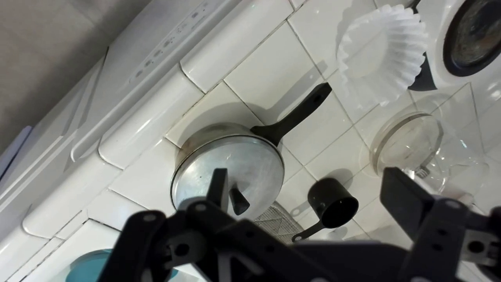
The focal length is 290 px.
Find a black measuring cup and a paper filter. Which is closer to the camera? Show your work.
Black measuring cup: at (332, 203), depth ≈ 53.1 cm
Paper filter: at (383, 51), depth ≈ 43.3 cm
Comparison: 43.3 < 53.1
Closer: paper filter
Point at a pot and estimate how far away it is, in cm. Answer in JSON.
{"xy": [207, 136], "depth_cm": 36.9}
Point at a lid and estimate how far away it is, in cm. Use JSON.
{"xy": [251, 164], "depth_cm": 37.2}
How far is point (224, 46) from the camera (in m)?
0.35
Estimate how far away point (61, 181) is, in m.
0.40
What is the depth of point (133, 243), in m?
0.09
